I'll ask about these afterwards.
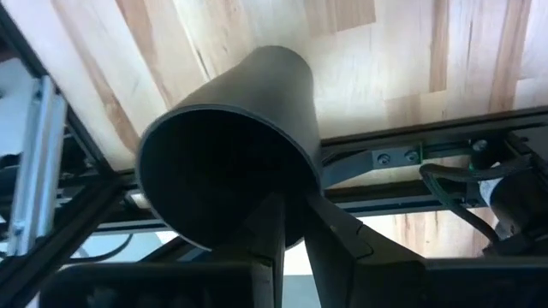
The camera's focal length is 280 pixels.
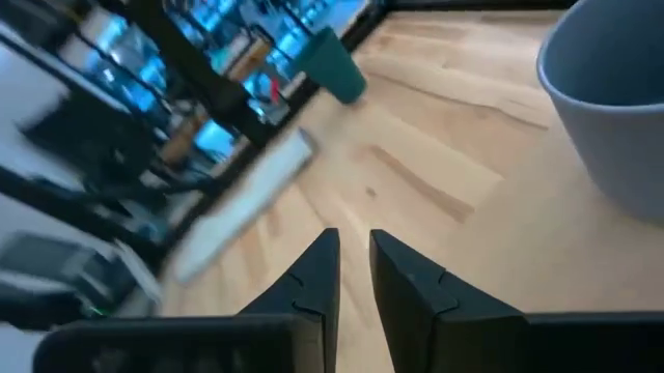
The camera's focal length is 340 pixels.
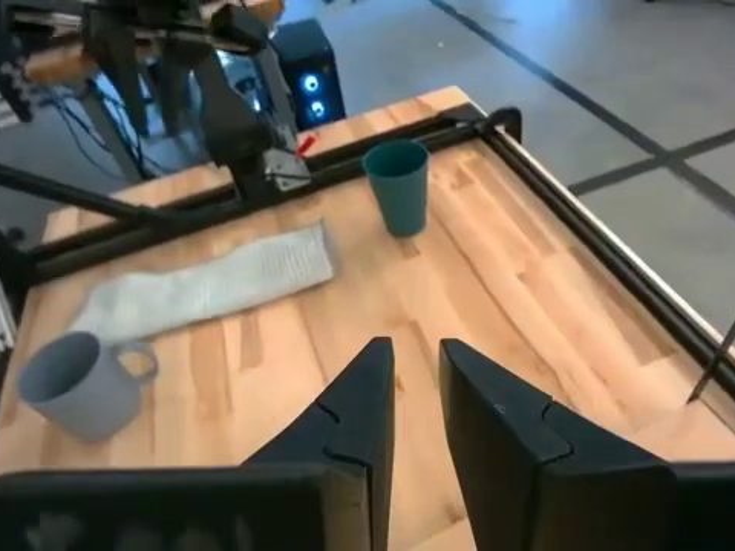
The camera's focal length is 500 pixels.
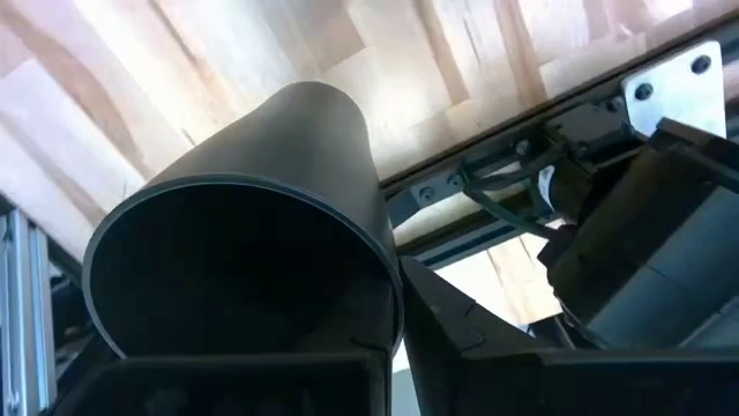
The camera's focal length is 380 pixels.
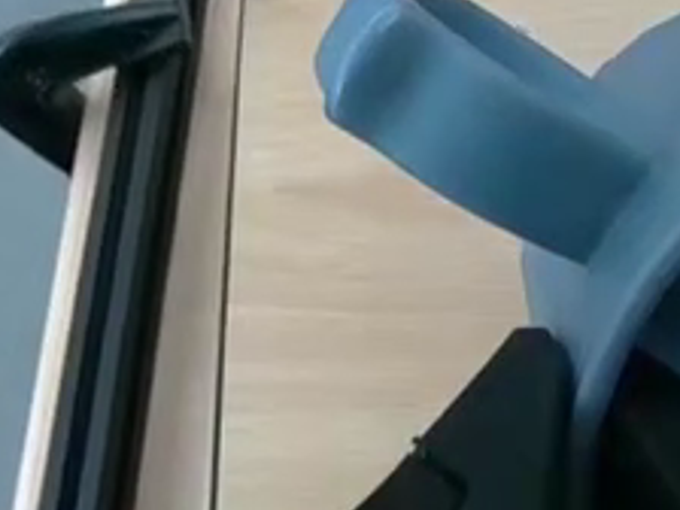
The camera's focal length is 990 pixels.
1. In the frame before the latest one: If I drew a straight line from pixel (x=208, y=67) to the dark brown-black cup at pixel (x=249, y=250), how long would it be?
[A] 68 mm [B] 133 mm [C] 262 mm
[B]
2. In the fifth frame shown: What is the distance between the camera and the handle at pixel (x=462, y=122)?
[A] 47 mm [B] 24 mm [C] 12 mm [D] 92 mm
[D]
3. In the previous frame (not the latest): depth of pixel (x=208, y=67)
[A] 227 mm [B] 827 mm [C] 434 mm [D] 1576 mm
[A]
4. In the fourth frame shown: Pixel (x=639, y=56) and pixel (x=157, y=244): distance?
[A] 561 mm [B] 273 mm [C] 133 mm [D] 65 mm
[B]
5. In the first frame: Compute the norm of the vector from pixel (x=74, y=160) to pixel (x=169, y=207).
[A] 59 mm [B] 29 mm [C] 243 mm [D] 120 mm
[C]
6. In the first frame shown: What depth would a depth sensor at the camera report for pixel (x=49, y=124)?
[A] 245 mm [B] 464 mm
[A]
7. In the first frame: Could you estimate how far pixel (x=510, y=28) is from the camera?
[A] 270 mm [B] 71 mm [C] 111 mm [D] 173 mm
[D]
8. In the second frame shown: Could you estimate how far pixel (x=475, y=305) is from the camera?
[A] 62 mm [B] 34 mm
[A]
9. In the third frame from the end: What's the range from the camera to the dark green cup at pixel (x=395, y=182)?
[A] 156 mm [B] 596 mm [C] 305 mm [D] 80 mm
[B]
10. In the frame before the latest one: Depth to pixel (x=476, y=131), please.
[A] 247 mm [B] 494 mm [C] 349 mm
[A]
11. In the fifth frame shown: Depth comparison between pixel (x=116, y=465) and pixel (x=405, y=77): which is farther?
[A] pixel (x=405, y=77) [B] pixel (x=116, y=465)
[B]
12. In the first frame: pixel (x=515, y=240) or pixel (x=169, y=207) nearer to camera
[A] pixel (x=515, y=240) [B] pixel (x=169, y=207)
[B]
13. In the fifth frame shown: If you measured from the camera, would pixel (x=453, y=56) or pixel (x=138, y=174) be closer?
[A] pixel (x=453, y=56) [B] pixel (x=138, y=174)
[A]
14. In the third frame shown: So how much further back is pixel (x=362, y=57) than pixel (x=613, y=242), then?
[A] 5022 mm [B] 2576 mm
[B]
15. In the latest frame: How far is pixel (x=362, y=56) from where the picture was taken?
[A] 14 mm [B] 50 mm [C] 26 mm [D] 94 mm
[D]
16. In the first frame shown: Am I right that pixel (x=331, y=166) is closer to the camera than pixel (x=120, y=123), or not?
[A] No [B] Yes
[B]
